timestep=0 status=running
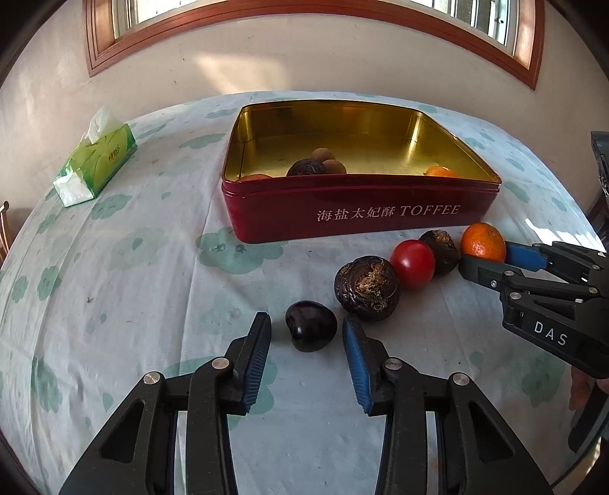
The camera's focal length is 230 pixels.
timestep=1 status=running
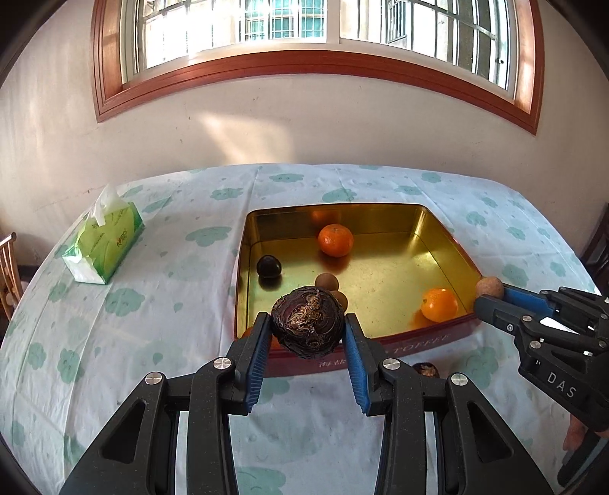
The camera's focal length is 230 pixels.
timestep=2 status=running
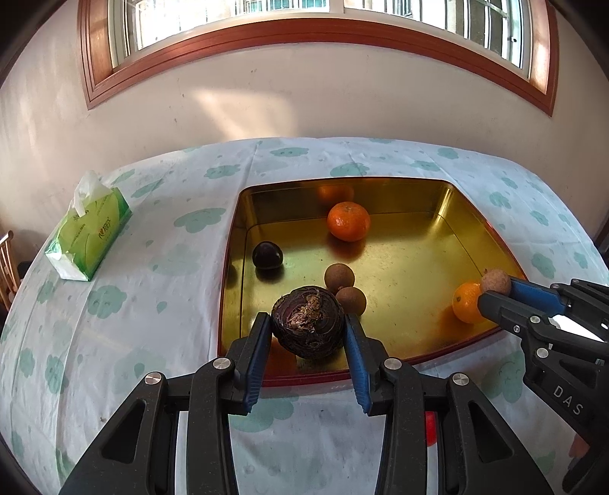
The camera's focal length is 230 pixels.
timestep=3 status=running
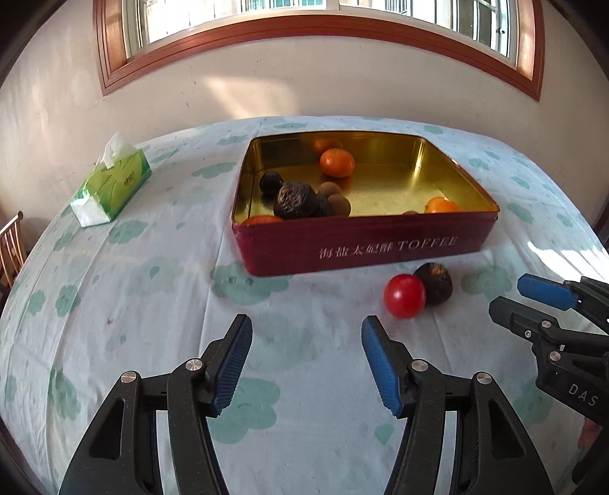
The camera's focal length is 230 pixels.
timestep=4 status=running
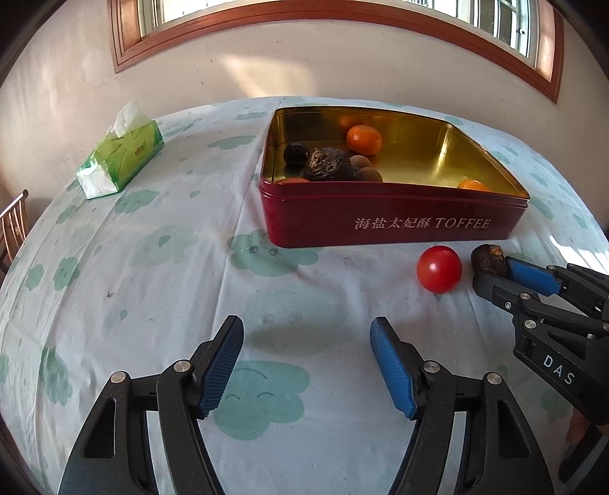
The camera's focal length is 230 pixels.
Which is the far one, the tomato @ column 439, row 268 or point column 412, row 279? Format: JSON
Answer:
{"estimate": "point column 412, row 279"}
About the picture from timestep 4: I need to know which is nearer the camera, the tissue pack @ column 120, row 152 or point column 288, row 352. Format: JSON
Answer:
{"estimate": "point column 288, row 352"}
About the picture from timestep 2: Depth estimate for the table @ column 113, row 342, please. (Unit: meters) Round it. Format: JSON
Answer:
{"estimate_m": 0.15}
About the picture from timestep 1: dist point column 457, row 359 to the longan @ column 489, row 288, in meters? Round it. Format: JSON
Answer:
{"estimate_m": 0.09}
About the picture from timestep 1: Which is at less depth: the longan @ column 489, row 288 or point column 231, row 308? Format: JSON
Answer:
{"estimate": "longan @ column 489, row 288"}
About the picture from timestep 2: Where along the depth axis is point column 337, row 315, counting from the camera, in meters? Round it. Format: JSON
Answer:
{"estimate_m": 0.11}
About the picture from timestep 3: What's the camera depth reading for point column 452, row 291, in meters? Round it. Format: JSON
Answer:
{"estimate_m": 0.15}
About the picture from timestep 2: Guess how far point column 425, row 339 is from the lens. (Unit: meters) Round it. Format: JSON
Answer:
{"estimate_m": 0.16}
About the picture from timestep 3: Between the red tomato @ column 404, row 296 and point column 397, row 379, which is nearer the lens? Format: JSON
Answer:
{"estimate": "point column 397, row 379"}
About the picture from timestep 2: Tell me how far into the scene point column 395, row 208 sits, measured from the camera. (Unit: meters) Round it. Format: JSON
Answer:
{"estimate_m": 0.25}
